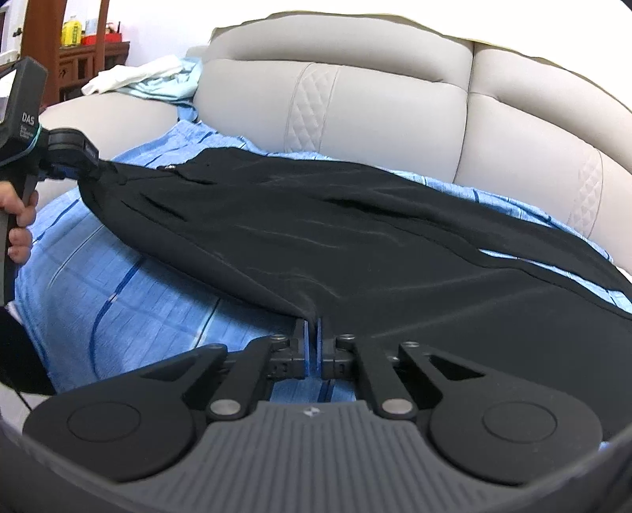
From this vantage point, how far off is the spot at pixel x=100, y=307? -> about 21.0 cm
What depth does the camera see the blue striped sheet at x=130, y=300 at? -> about 22.3 cm
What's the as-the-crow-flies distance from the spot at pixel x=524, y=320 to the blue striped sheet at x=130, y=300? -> about 37.0 cm
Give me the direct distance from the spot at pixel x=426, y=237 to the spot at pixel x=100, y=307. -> about 33.0 cm
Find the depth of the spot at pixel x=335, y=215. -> about 32.0 cm
